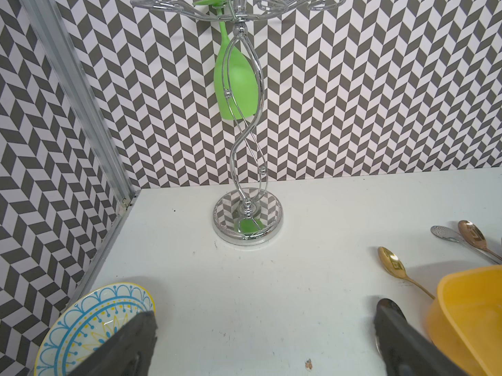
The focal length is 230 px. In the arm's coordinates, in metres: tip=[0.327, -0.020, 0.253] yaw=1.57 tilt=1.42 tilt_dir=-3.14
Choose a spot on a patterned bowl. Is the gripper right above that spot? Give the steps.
Patterned bowl: pixel (90, 317)
Going straight down, the gripper lands: below the picture
Offset right in the picture: about -0.217 m
Offset up in the picture: about 0.102 m
Picture right, in the arm's axes = (cos(yaw), sin(yaw)) = (cos(1.57), sin(1.57)) = (0.001, 1.000)
Picture up, in the arm's axes = (-sin(yaw), cos(yaw)) = (-1.000, 0.001)
Move = offset right * picture right + offset up * picture up = -0.217 * (0.001, 1.000) + 0.102 * (-1.000, 0.001) = (-0.102, -0.217) m
Target = tip + move = (0.327, -0.020) + (-0.102, -0.217) = (0.225, -0.237) m
Length of the move = sqrt((-0.102)^2 + (-0.217)^2) = 0.240 m
Lined up (within 0.02 m)? 0.240 >= 0.02, so no
